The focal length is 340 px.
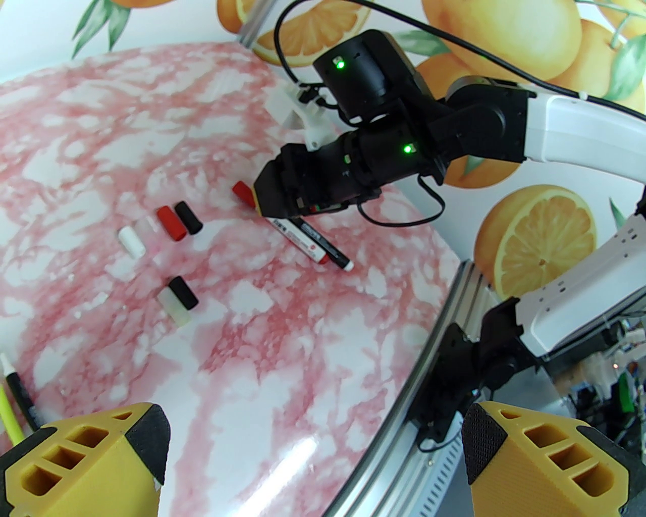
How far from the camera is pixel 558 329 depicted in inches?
11.02

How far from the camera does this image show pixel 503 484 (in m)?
0.062

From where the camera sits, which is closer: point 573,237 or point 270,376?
point 270,376

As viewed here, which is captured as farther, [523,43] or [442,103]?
[523,43]

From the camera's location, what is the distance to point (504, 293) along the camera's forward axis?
0.649m

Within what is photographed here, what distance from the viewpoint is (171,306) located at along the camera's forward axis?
28.4 centimetres

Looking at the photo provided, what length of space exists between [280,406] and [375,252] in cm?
27.3

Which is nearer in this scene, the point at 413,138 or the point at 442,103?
the point at 442,103

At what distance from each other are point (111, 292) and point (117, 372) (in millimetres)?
73

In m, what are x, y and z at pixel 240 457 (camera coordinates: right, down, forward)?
(-0.062, 0.168, 0.250)

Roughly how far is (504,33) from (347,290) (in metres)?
0.527

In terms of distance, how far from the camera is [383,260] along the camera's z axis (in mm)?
493

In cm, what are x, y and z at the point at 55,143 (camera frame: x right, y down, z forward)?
(-30.8, -14.0, 29.4)

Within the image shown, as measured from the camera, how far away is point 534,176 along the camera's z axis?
20.21 inches

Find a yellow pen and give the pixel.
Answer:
(9,421)

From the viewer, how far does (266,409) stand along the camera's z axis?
0.945 feet

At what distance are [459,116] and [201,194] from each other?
29.0 centimetres

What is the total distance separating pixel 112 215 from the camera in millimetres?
300
